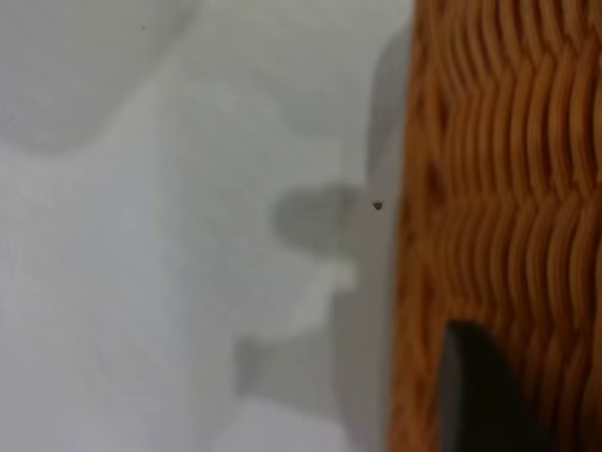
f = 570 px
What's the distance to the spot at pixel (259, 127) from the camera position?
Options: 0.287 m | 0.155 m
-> 0.287 m
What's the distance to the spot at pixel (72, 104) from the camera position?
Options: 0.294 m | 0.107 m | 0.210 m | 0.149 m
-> 0.294 m
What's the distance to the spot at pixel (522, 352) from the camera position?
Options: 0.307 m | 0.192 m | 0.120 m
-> 0.120 m
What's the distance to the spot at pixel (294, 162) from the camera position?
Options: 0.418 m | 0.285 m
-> 0.285 m
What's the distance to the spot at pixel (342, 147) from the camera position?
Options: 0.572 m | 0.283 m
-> 0.283 m
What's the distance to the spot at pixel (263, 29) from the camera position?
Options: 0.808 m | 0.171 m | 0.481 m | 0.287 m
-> 0.287 m
